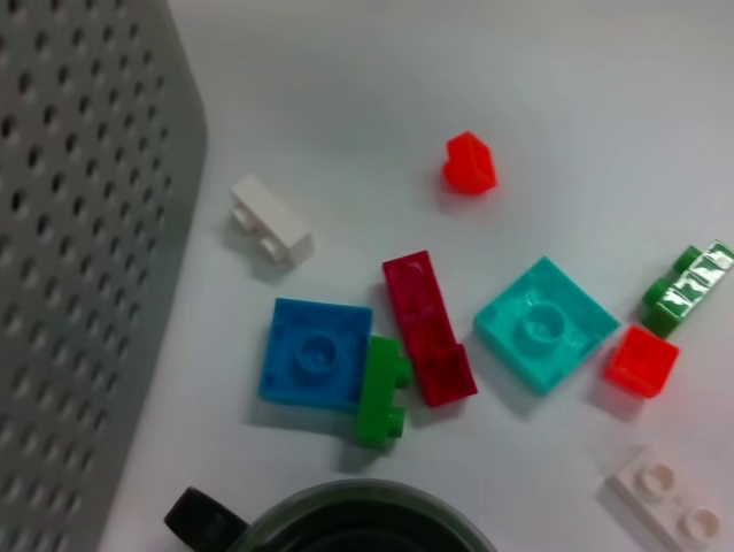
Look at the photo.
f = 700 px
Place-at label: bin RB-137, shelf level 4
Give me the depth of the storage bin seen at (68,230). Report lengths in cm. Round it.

16 cm or so.

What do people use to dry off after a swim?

A towel

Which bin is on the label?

The label says bin RB-137.

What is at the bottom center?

A dark mug-like object

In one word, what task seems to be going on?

Sorting

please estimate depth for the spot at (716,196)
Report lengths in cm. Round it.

Roughly 24 cm from the viewpoint.

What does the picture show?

Colorful plastic toy bricks are scattered on a white surface, with a grey perforated object at the left and a dark round object with a handle at the bottom.

